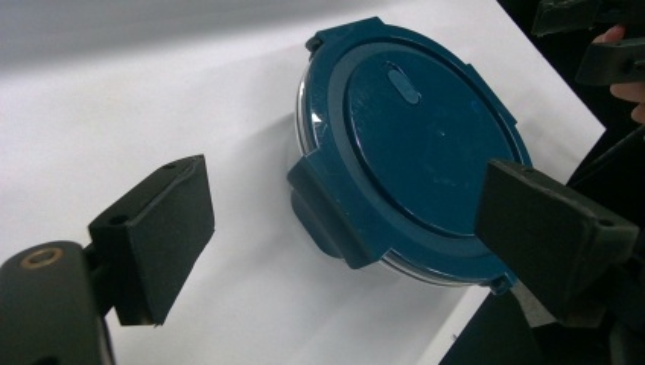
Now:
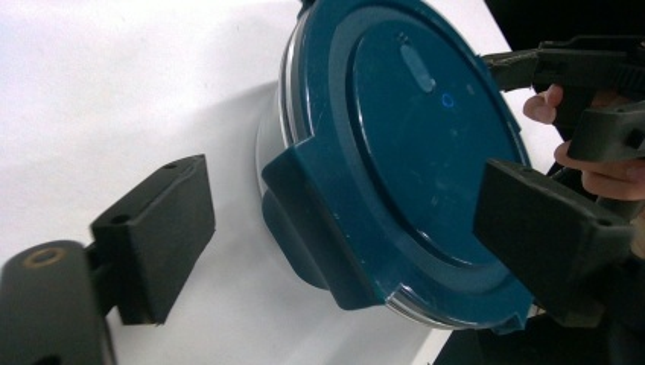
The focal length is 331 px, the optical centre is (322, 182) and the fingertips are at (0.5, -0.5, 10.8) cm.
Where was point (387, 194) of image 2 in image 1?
[379, 183]
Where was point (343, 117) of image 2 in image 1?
[341, 133]
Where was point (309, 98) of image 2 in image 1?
[314, 121]
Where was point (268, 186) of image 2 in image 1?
[292, 187]
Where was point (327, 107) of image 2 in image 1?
[328, 126]
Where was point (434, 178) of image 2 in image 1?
[422, 168]
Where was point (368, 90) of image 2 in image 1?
[361, 109]
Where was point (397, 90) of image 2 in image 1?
[386, 107]
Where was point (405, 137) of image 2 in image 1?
[394, 141]
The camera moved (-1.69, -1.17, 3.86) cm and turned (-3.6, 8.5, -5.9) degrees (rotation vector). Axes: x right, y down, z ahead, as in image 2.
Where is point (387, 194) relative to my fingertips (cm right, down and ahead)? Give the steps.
Same point in image 1: (379, 183)
Lens distortion: small
With the camera's turn undone = (379, 183) rotated by (3.6, -8.5, 5.9) degrees = (330, 166)
Shift in x = 330 - 387 = -57 px
Pixels from centre = 330 - 322 = 8 px
Depth = (focal length * move right - pixels from centre * move ahead) / shift = (331 * (-1.69) - 8 * 3.86) / (-57) = (-559.39 - 30.88) / (-57) = -590.27 / (-57) = 10.4 cm
Right of the camera = (x - centre x) * depth / focal length = (387 - 322) * 10.4 / 331 = 2.0 cm
Down from the camera = (y - centre y) * depth / focal length = (194 - 182) * 10.4 / 331 = 0.4 cm
Offset = (right, down, depth) - fingertips = (2.0, 0.4, 10.4) - (0.5, -0.5, 10.8) = (1.5, 0.9, -0.4) cm
Between the fingers? yes
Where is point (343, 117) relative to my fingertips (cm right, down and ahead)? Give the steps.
Same point in image 1: (341, 133)
Lens distortion: small
With the camera's turn undone = (341, 133) rotated by (3.6, -8.5, 5.9) degrees = (298, 111)
Shift in x = 298 - 343 = -45 px
Pixels from centre = 298 - 322 = -24 px
Depth = (focal length * move right - pixels from centre * move ahead) / shift = (331 * (-1.69) - (-24) * 3.86) / (-45) = (-559.39 - (-92.64)) / (-45) = -466.75 / (-45) = 10.4 cm
Right of the camera = (x - centre x) * depth / focal length = (343 - 322) * 10.4 / 331 = 0.7 cm
Down from the camera = (y - centre y) * depth / focal length = (117 - 182) * 10.4 / 331 = -2.0 cm
Offset = (right, down, depth) - fingertips = (0.7, -2.0, 10.4) - (0.5, -0.5, 10.8) = (0.2, -1.5, -0.4) cm
Between the fingers? maybe
